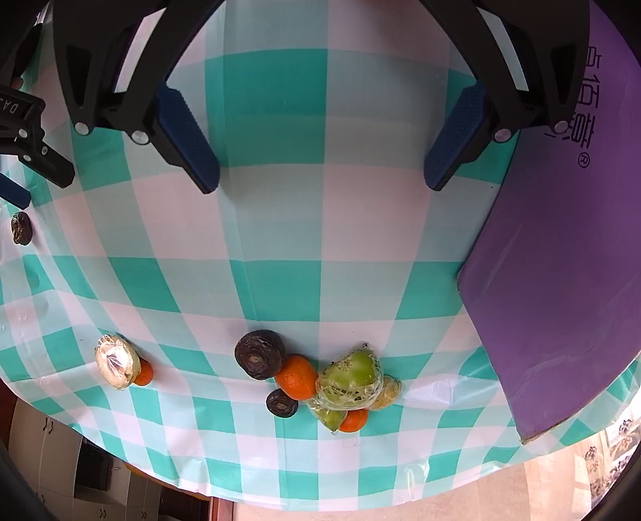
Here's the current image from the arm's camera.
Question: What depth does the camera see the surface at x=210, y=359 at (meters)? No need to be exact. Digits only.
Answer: 0.22

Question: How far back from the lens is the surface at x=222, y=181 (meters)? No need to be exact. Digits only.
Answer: 0.11

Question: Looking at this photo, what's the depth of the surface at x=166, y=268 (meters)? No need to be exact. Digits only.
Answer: 0.15

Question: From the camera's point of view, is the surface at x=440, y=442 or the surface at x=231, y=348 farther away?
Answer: surface at x=440, y=442

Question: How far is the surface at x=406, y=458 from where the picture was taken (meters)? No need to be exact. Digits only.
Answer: 0.25

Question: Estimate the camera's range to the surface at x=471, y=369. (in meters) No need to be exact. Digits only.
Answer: 0.23

